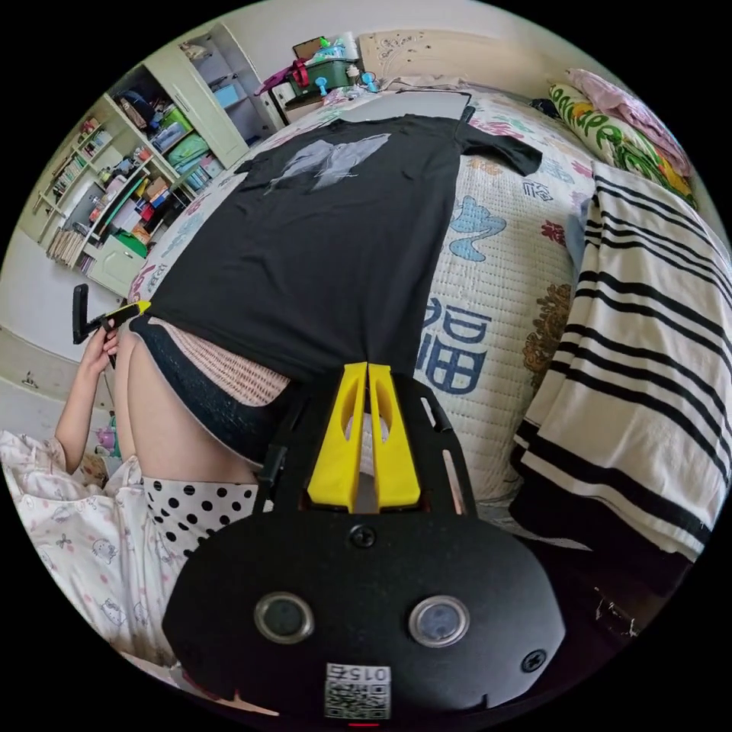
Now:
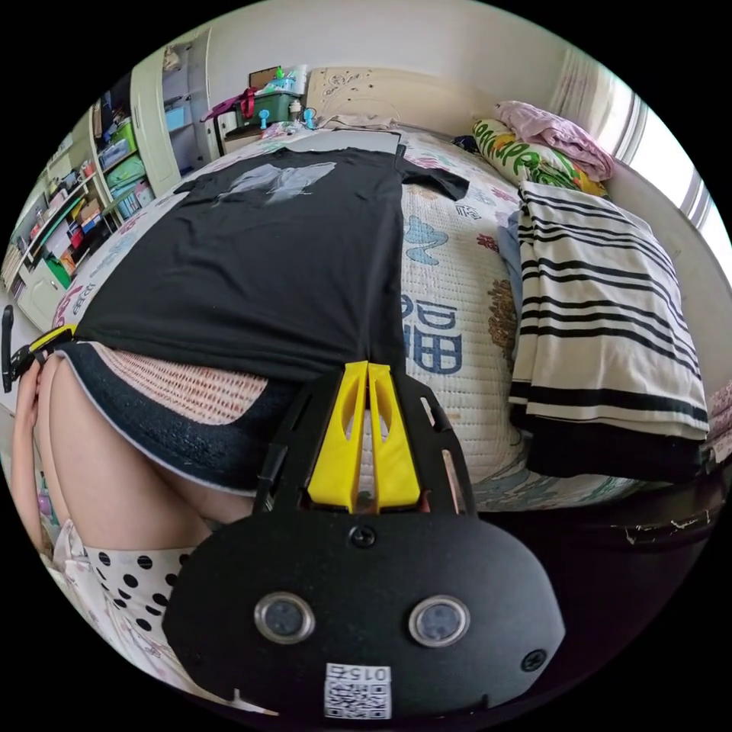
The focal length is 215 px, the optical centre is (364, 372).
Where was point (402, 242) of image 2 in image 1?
[447, 232]
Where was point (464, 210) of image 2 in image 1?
[533, 189]
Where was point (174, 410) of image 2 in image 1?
[226, 391]
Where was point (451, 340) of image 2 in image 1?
[473, 357]
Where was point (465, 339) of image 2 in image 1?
[490, 357]
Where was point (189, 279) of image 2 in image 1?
[240, 275]
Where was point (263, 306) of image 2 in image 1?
[295, 308]
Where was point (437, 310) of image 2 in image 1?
[467, 319]
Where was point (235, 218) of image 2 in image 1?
[283, 208]
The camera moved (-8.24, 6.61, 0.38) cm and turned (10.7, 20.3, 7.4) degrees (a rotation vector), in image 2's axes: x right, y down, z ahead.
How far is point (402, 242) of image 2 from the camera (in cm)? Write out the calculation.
In image 1: (447, 232)
Lens distortion: too large to triangulate
Estimated depth ≈ 36.5 cm
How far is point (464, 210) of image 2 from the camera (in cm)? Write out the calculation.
In image 1: (533, 189)
Lens distortion: too large to triangulate
Estimated depth ≈ 45.5 cm
